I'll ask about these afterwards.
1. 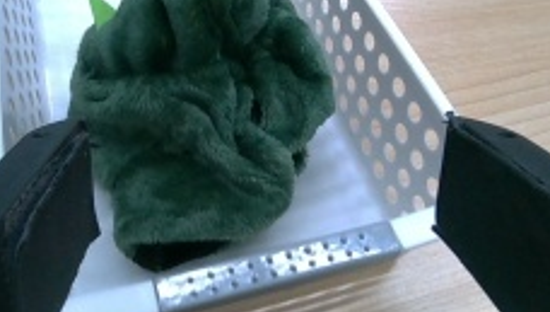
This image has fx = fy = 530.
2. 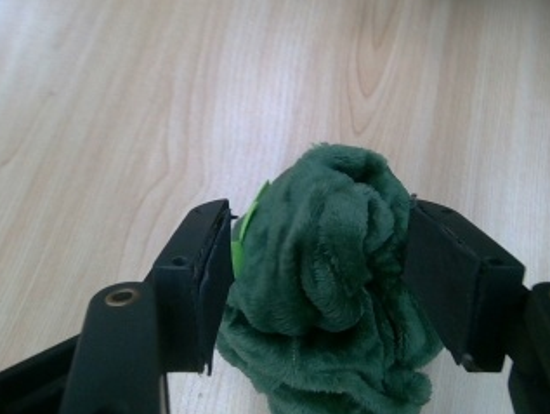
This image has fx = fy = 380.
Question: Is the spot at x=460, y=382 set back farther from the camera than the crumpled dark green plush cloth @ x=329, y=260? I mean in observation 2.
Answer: Yes.

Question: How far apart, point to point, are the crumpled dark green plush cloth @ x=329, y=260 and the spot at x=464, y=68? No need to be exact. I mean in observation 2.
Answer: 20 centimeters.

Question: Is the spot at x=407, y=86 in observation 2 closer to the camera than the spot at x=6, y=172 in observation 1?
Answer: No.

